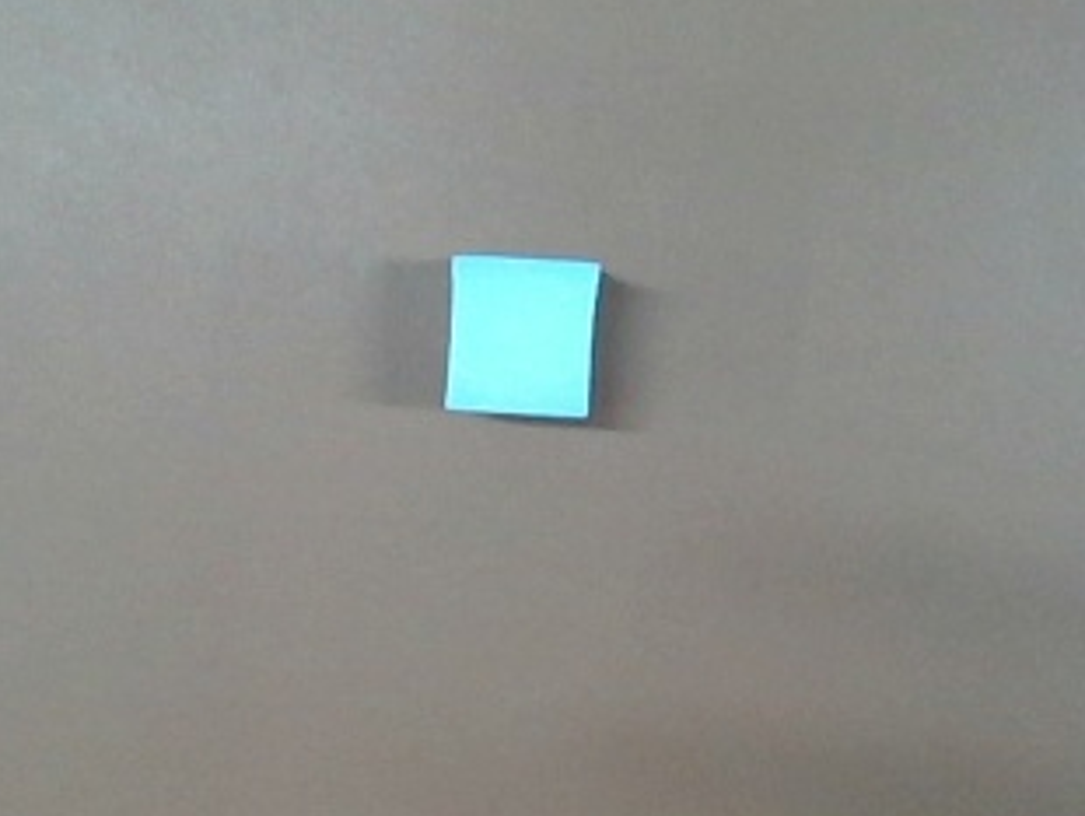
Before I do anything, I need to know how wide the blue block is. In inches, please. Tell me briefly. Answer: Around 2.2 in across.
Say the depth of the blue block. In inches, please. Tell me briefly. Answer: Somewhere near 21.5 in.
